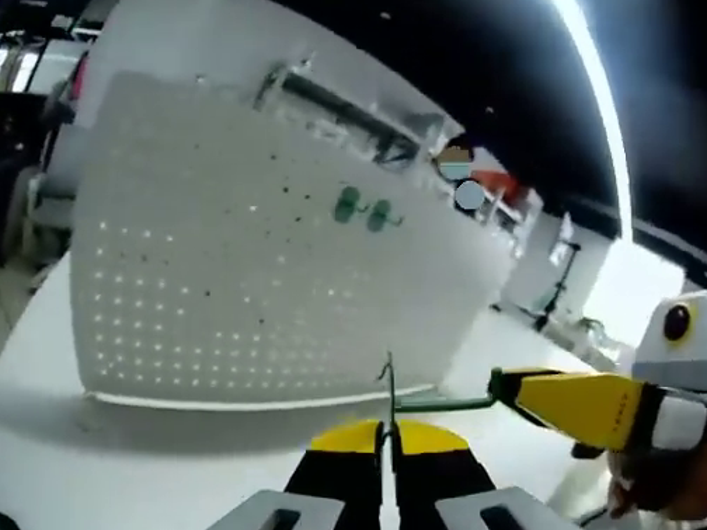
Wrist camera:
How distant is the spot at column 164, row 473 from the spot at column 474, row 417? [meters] Looks like 0.605 meters.
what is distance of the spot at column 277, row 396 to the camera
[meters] The depth is 0.408 meters.
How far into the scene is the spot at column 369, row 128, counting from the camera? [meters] Looks like 2.779 meters.
